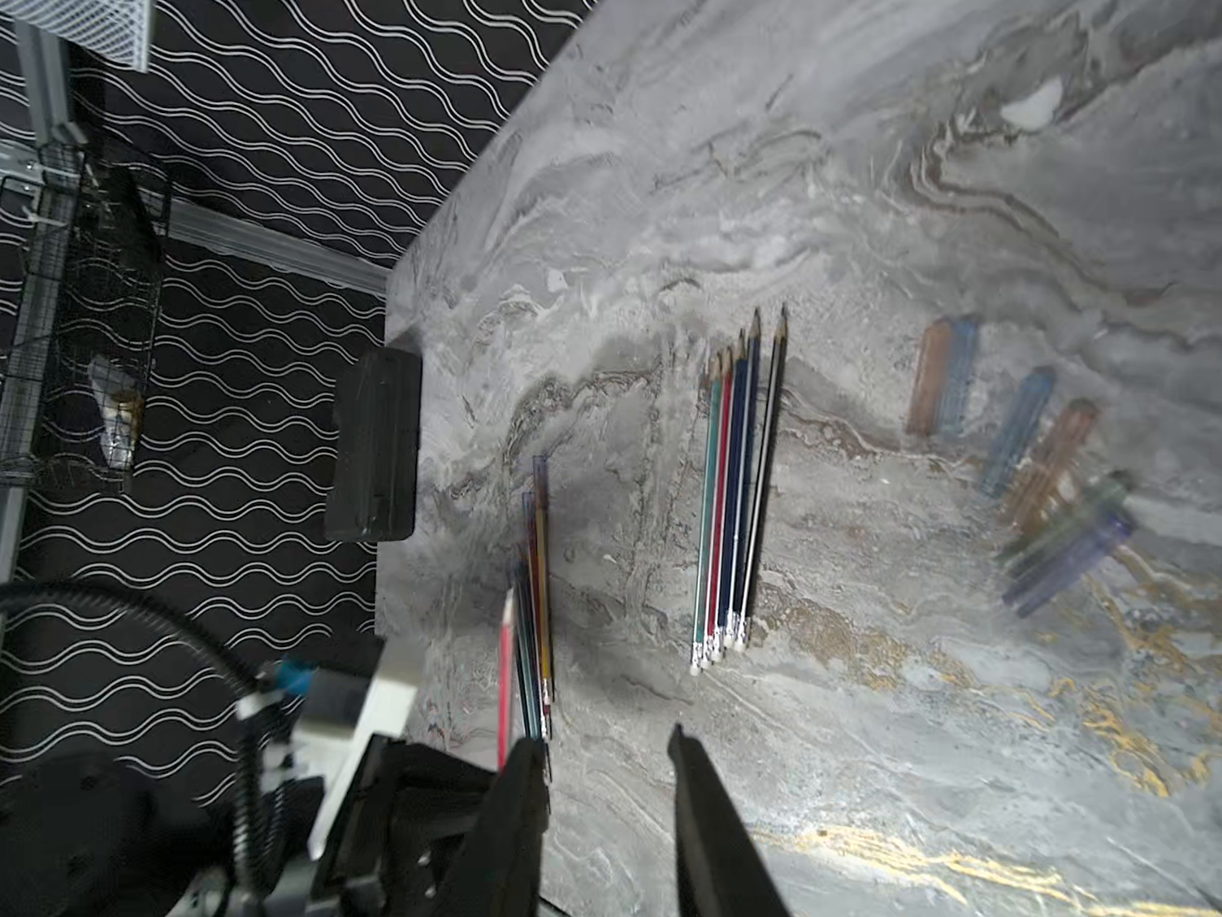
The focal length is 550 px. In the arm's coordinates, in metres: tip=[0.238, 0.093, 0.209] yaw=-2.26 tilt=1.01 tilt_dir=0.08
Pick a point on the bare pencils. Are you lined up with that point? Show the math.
Bare pencils: at (733, 490)
Spot straight below the gripper: (974, 660)
Gap right in the picture ~ -0.119 m
Gap up in the picture ~ 0.078 m
Picture right, in the arm's axes = (cos(yaw), sin(yaw)) = (cos(-2.26), sin(-2.26)) = (-0.636, -0.772)
Picture up, in the arm's axes = (-sin(yaw), cos(yaw)) = (0.772, -0.636)
Move = gap right * picture right + gap up * picture up = -0.119 * (-0.636, -0.772) + 0.078 * (0.772, -0.636) = (0.136, 0.042) m
Target = tip + move = (0.238, 0.093) + (0.136, 0.042) = (0.374, 0.135) m
Length of the move = sqrt(0.136**2 + 0.042**2) = 0.142 m
Lined up (within 0.02 m)? 0.142 >= 0.02, so no
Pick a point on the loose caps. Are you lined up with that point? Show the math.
Loose caps: at (1037, 465)
Spot straight below the gripper: (974, 660)
Gap right in the picture ~ 0.030 m
Gap up in the picture ~ 0.073 m
Picture right, in the arm's axes = (cos(yaw), sin(yaw)) = (cos(-2.26), sin(-2.26)) = (-0.636, -0.772)
Picture up, in the arm's axes = (-sin(yaw), cos(yaw)) = (0.772, -0.636)
Move = gap right * picture right + gap up * picture up = 0.030 * (-0.636, -0.772) + 0.073 * (0.772, -0.636) = (0.037, -0.070) m
Target = tip + move = (0.238, 0.093) + (0.037, -0.070) = (0.275, 0.023) m
Length of the move = sqrt(0.037**2 + (-0.070)**2) = 0.079 m
Lined up (within 0.02 m)? 0.079 >= 0.02, so no
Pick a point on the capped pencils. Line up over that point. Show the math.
Capped pencils: at (543, 590)
Spot straight below the gripper: (974, 660)
Gap right in the picture ~ -0.319 m
Gap up in the picture ~ 0.018 m
Picture right, in the arm's axes = (cos(yaw), sin(yaw)) = (cos(-2.26), sin(-2.26)) = (-0.636, -0.772)
Picture up, in the arm's axes = (-sin(yaw), cos(yaw)) = (0.772, -0.636)
Move = gap right * picture right + gap up * picture up = -0.319 * (-0.636, -0.772) + 0.018 * (0.772, -0.636) = (0.217, 0.235) m
Target = tip + move = (0.238, 0.093) + (0.217, 0.235) = (0.455, 0.328) m
Length of the move = sqrt(0.217**2 + 0.235**2) = 0.320 m
Lined up to begin with (within 0.02 m)? 0.320 >= 0.02, so no
